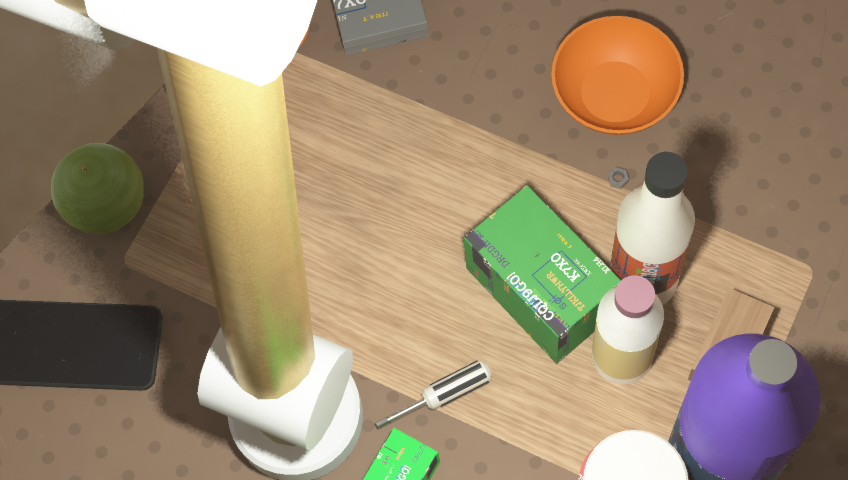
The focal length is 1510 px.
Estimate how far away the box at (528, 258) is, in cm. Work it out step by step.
True size: about 12.9 cm
Edge pixels: (489, 217), (594, 328)
Size in pixels = sqrt((594 - 489)^2 + (328 - 217)^2) = 153 px
Distance from the camera = focal length * true size / size in pixels = 1510 * 12.9 / 153 = 127.3 cm
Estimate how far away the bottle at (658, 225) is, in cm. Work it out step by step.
True size: about 5.9 cm
Edge pixels: (618, 214), (691, 235)
Size in pixels = sqrt((691 - 618)^2 + (235 - 214)^2) = 76 px
Distance from the camera = focal length * true size / size in pixels = 1510 * 5.9 / 76 = 117.2 cm
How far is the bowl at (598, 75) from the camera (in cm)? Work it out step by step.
True size: about 11.6 cm
Edge pixels: (552, 75), (683, 75)
Size in pixels = 683 - 552 = 131 px
Distance from the camera = focal length * true size / size in pixels = 1510 * 11.6 / 131 = 133.7 cm
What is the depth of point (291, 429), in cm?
113.7
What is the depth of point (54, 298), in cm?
134.5
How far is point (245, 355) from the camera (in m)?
1.075
